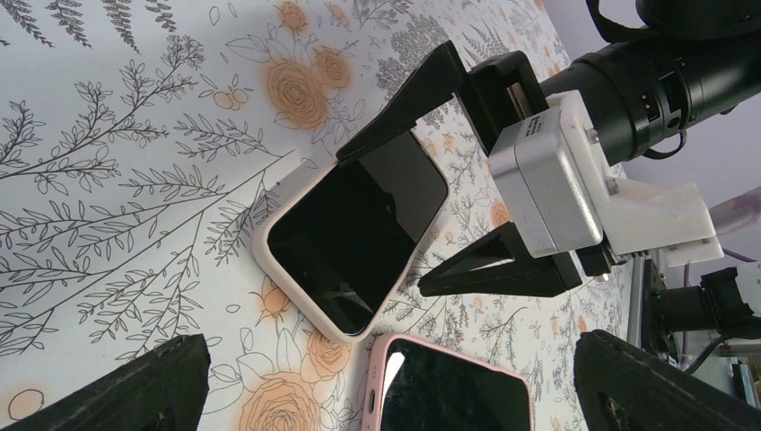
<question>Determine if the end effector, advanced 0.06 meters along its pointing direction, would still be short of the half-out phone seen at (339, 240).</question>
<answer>Yep.</answer>
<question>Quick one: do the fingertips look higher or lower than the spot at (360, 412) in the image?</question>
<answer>Higher.</answer>
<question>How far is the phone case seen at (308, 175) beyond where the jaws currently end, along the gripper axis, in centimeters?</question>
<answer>13.4 centimeters.</answer>
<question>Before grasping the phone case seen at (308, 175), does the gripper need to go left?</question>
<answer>Yep.</answer>
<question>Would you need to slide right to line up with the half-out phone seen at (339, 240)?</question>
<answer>Nope.</answer>
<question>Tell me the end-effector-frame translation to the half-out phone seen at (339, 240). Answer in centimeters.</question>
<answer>Left by 2.6 centimeters, down by 2.8 centimeters, forward by 10.8 centimeters.</answer>
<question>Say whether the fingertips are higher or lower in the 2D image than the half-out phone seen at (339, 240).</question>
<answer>Lower.</answer>
